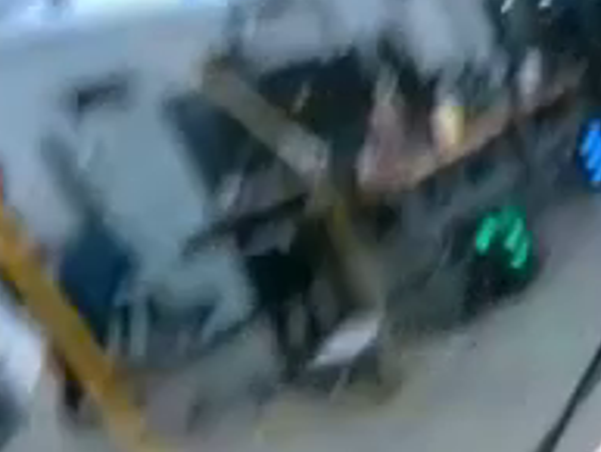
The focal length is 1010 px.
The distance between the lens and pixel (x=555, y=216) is 205.0 inches.
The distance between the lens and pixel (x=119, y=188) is 211.6 inches.
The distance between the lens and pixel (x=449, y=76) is 205.8 inches.
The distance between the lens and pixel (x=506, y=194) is 204.4 inches.
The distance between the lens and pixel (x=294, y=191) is 206.5 inches.
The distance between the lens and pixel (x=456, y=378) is 167.4 inches.
